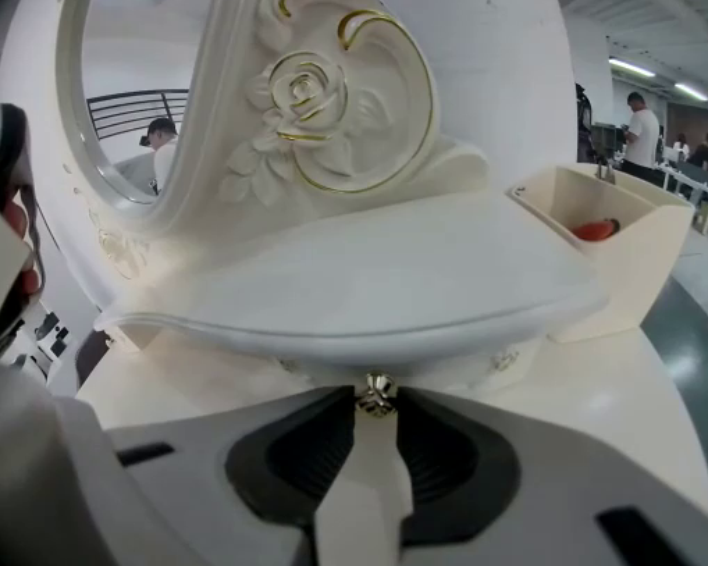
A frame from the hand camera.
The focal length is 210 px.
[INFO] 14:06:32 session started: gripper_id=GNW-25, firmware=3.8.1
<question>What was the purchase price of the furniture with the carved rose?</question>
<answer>The photo cannot show its price.</answer>
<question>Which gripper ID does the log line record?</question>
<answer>The log line records the gripper ID as GNW-25.</answer>
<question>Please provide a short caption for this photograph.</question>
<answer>Gripper at an ornate dressing table</answer>
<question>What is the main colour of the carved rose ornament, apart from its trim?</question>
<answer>White or cream</answer>
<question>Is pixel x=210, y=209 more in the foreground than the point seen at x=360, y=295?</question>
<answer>nope</answer>
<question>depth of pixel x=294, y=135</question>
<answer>5.3 inches</answer>
